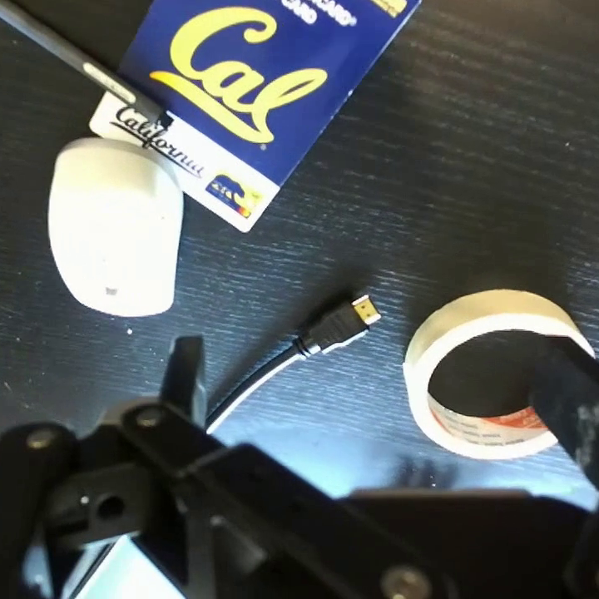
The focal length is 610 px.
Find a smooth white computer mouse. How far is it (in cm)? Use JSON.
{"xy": [116, 200], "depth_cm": 27.8}
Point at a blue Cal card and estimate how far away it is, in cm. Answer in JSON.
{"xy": [253, 65], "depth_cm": 27.4}
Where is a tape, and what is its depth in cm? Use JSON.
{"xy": [512, 435], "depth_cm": 34.2}
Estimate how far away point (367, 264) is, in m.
0.319
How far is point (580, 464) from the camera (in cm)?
14.0
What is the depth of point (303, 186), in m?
0.302
